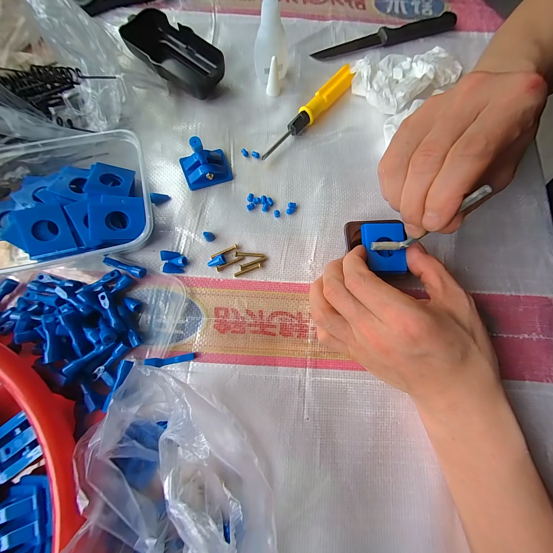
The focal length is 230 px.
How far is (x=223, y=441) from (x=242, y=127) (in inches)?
11.21

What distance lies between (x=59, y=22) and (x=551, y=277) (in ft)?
1.572

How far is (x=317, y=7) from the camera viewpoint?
288 mm

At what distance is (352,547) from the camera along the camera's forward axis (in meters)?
0.176

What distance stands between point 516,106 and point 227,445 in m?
0.253

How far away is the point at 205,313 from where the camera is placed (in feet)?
0.687

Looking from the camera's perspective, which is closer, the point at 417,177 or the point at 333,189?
the point at 417,177

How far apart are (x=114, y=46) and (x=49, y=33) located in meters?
0.045

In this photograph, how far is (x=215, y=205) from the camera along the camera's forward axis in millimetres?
230

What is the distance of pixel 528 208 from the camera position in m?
0.234

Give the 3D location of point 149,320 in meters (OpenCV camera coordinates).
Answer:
(-0.113, 0.039, 0.208)

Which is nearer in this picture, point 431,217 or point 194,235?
point 431,217

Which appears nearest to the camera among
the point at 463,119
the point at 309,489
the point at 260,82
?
the point at 463,119

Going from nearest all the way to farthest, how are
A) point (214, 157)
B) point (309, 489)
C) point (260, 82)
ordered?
point (309, 489)
point (214, 157)
point (260, 82)

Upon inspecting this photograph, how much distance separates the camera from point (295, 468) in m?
0.186

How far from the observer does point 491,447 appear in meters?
0.144

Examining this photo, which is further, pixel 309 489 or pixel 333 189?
pixel 333 189

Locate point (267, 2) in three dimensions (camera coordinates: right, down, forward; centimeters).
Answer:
(-0.8, -23.8, 20.2)

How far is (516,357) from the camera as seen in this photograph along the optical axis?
20.5cm

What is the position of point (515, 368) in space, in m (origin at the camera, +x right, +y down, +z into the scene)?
(0.209, 0.080, 0.203)

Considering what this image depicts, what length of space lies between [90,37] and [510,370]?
1.522 feet

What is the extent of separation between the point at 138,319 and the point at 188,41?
297mm

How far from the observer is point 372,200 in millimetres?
236
